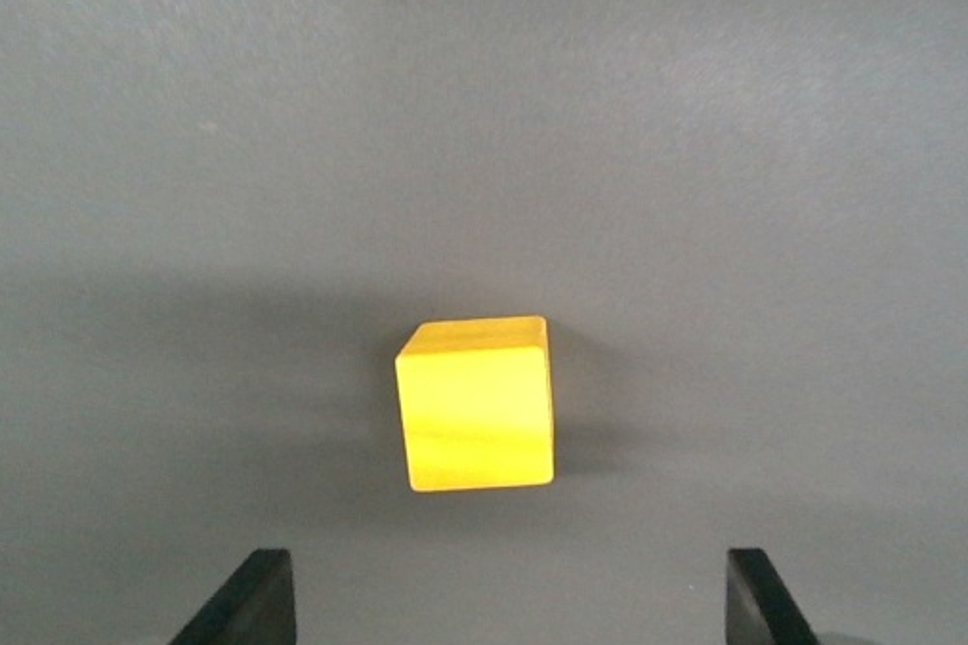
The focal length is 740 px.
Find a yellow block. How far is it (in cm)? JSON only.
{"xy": [472, 376], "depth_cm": 25.0}
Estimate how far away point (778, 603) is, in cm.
12.5
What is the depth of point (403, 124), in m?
0.281
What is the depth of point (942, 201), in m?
0.286
